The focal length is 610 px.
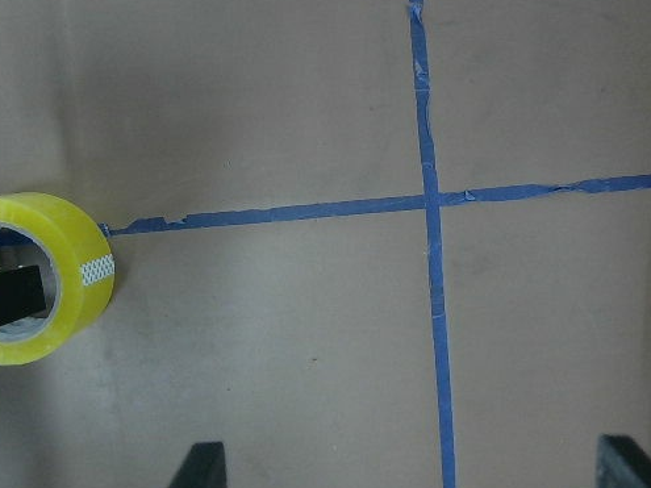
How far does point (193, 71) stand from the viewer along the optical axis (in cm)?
42.1

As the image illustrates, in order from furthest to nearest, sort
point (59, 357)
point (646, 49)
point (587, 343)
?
point (59, 357), point (587, 343), point (646, 49)

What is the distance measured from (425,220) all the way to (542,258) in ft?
0.29

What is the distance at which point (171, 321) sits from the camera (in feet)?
1.48

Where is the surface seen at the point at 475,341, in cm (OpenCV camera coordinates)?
(10.9, 7.1, 43.8)

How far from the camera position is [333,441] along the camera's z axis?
457 mm

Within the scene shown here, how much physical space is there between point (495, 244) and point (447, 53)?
137 millimetres

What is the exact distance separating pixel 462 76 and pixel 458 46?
0.067 ft

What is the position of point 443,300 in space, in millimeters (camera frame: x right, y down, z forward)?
(85, 41, 435)

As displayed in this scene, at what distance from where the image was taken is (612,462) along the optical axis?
5.28 inches

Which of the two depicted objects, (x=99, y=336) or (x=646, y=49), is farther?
(x=99, y=336)

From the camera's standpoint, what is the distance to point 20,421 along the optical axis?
18.54 inches

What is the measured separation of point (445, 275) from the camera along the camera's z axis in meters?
0.43

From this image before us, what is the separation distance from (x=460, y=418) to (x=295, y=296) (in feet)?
0.50

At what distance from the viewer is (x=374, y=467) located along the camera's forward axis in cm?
45.8

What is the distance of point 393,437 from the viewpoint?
454 mm

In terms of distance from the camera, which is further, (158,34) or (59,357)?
(59,357)

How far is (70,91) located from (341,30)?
0.19m

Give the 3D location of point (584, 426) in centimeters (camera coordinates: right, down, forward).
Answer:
(19.2, 13.6, 44.3)

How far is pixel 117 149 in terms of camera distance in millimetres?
434

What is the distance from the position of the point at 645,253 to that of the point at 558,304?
0.234ft

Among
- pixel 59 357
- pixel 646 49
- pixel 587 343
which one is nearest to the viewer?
pixel 646 49

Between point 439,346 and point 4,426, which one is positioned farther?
point 4,426
